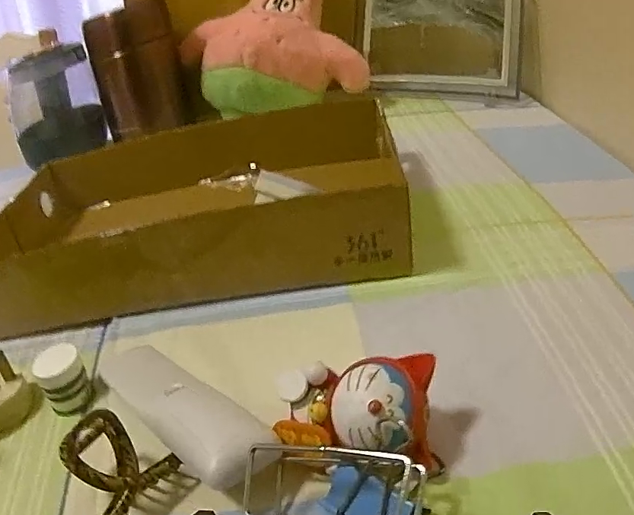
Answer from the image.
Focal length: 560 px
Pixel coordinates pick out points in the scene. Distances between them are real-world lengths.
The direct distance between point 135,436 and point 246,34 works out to 48.9 cm.
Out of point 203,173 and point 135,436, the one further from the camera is point 203,173.
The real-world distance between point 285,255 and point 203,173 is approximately 22.5 cm.
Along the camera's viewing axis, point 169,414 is 25.5 cm out.
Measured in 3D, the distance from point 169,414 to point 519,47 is 58.6 cm.
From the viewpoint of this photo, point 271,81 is 63.4 cm away.
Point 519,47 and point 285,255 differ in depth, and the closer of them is point 285,255.
